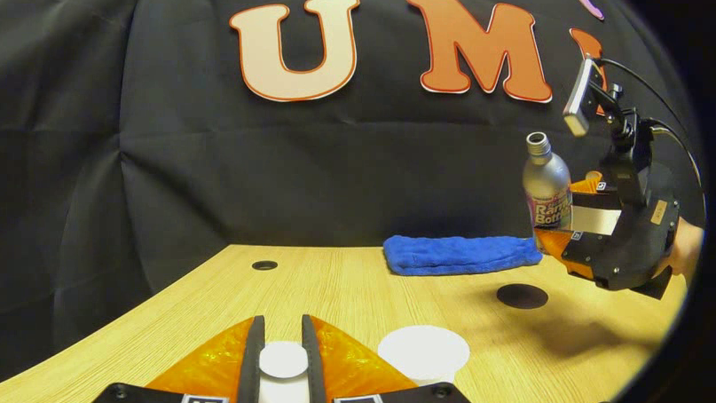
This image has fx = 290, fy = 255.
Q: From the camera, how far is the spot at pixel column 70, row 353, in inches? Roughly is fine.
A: Approximately 6 inches.
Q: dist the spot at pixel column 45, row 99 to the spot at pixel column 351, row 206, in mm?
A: They're about 735 millimeters apart.
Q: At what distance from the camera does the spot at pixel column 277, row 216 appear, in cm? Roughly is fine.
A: Maybe 66 centimeters.
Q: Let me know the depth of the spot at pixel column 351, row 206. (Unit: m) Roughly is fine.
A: I'd estimate 0.67 meters.
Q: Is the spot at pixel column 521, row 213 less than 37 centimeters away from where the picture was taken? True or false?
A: False.
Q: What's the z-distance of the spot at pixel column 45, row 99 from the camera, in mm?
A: The depth is 251 millimeters.
